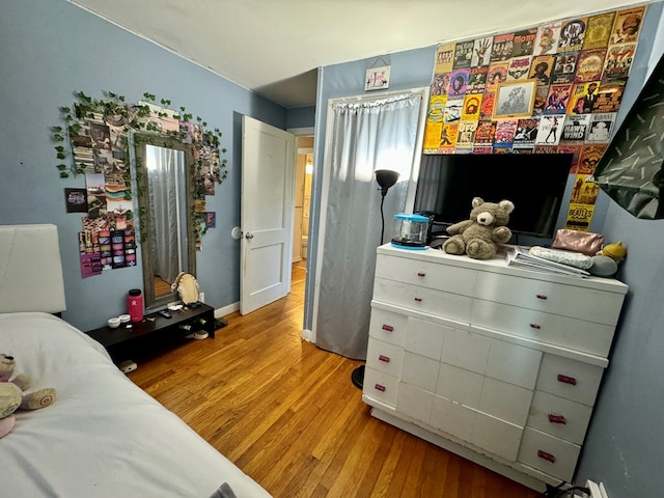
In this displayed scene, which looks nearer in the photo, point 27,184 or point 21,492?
point 21,492

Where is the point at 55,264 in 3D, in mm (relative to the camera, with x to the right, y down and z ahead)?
(-1693, 92, 1604)

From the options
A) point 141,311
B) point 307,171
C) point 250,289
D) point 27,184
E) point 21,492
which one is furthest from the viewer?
point 307,171

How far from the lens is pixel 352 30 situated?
5.56ft

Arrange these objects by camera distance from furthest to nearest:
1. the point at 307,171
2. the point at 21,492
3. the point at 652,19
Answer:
the point at 307,171, the point at 652,19, the point at 21,492

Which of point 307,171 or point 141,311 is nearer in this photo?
point 141,311

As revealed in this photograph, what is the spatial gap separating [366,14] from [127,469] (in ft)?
7.48

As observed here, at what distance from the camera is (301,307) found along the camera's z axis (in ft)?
10.8

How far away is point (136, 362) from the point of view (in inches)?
80.5

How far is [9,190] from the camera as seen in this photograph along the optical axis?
59.5 inches

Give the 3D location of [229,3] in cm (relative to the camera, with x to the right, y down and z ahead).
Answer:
(-60, -143, 153)

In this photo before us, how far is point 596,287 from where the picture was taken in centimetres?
110

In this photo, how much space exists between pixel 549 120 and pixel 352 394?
2.14m

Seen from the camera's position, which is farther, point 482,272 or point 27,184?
point 27,184

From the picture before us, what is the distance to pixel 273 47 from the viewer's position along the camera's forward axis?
195 centimetres

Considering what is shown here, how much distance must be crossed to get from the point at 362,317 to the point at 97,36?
2708mm

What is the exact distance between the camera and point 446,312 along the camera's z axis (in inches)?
55.7

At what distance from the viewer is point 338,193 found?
2.20m

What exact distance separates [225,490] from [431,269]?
1219 millimetres

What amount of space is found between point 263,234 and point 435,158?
1989 mm

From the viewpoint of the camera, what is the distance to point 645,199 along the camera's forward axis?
0.63m

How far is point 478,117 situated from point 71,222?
2769mm

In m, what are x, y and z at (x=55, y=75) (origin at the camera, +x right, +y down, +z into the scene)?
(-1.68, -1.05, 1.59)
